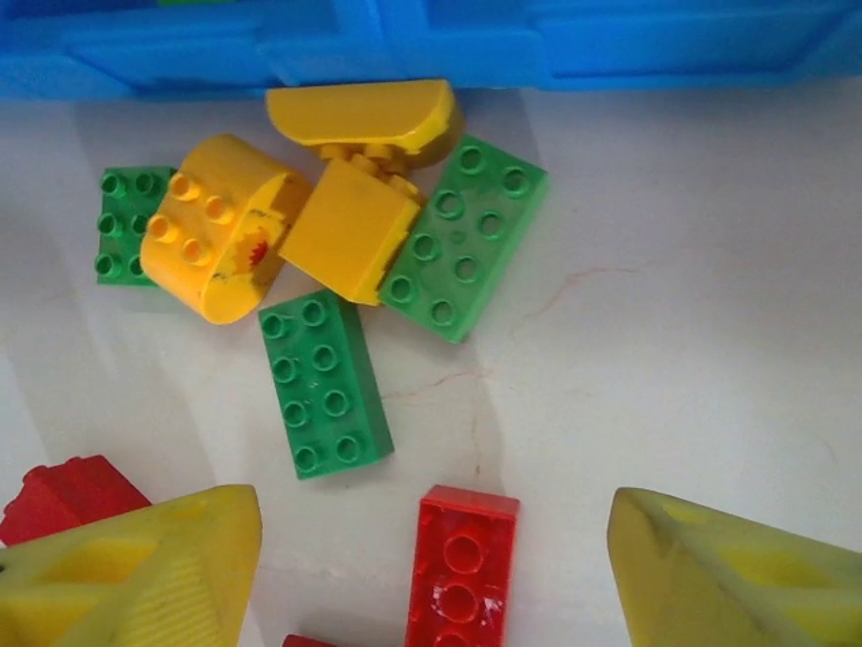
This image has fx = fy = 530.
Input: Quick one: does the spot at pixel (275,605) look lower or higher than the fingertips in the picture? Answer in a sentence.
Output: The spot at pixel (275,605) is lower in the picture.
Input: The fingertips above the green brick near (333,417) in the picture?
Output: No.
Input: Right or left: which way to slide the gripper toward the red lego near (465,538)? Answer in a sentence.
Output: Pretty sure it's right.
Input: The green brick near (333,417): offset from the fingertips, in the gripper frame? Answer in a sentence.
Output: Go 35 mm to the left, 39 mm down and 80 mm forward.
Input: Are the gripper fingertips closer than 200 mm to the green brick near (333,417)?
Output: Yes
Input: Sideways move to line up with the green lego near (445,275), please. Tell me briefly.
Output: From here, 3 mm to the right.
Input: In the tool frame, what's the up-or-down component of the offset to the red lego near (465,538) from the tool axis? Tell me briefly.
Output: Target offset 67 mm down.
